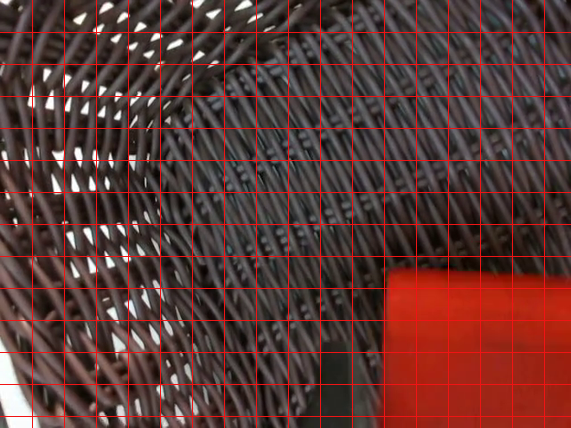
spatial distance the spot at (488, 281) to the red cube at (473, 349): 17 mm
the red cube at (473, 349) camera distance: 124 mm
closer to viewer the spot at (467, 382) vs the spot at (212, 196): The spot at (467, 382)
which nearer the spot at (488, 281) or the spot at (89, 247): The spot at (488, 281)
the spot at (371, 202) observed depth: 161 mm
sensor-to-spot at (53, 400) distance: 134 mm
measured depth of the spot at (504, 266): 153 mm
